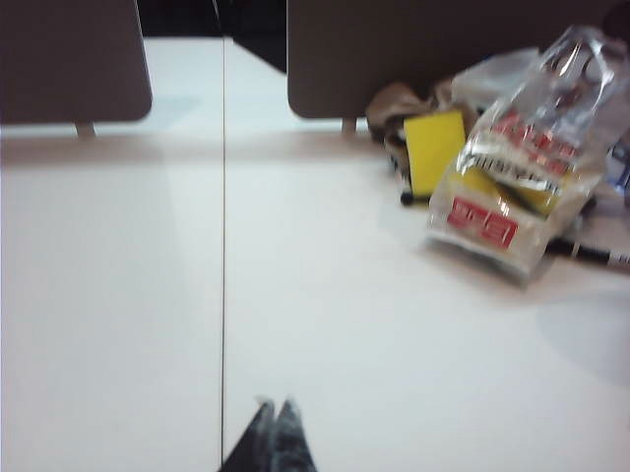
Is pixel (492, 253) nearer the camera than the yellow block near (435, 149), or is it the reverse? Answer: pixel (492, 253)
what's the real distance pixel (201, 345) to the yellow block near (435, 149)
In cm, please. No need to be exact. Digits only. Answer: 35
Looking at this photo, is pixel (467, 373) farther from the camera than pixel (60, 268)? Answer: No.
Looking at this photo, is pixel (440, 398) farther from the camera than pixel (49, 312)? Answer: No.
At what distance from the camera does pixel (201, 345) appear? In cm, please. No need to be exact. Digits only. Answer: 34
